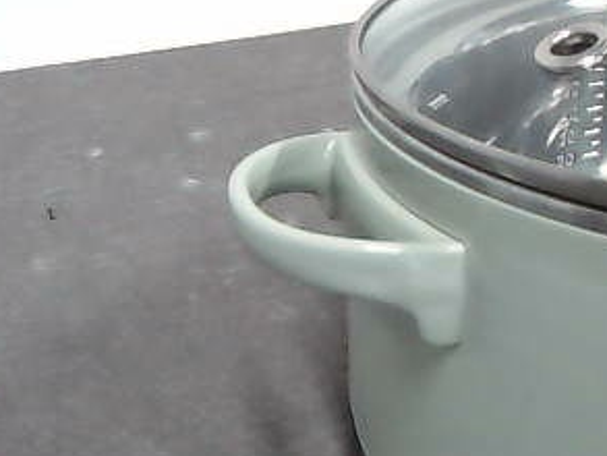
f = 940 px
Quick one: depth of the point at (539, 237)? Around 18.0 cm.
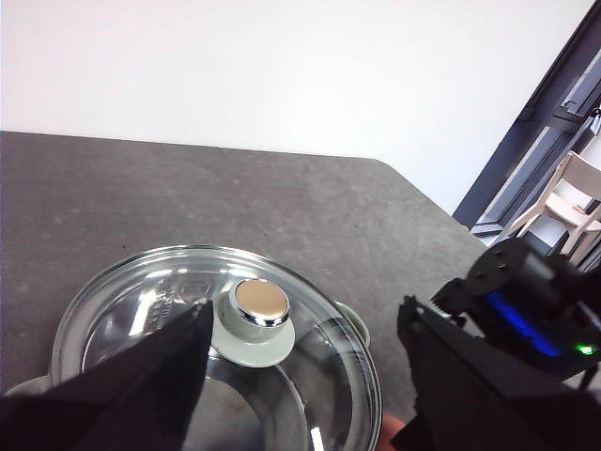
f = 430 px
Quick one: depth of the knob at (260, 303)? Around 29.5 cm.
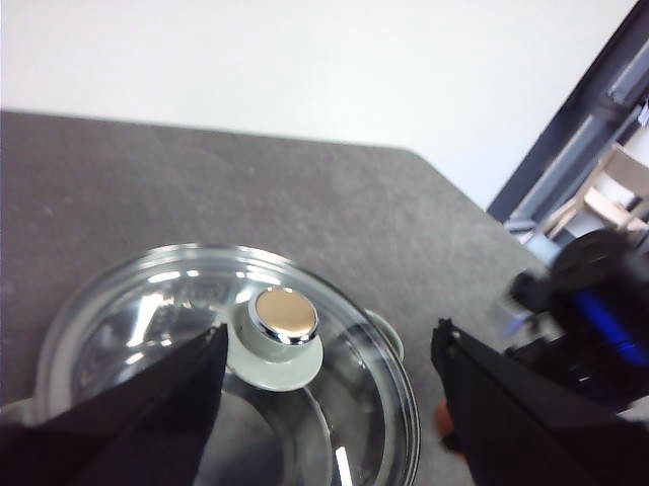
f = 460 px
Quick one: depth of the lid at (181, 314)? Around 36.0 cm.
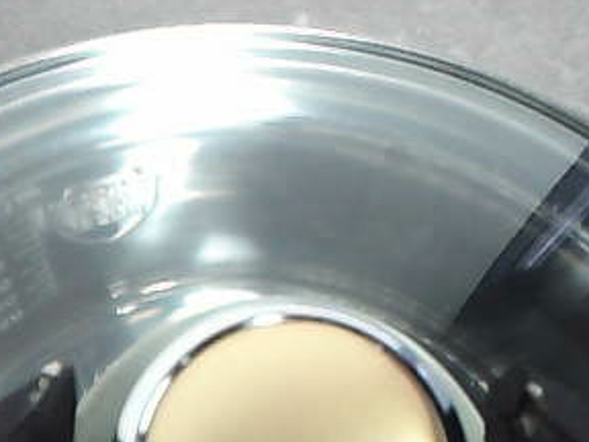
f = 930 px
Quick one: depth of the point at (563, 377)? Around 23.1 cm.
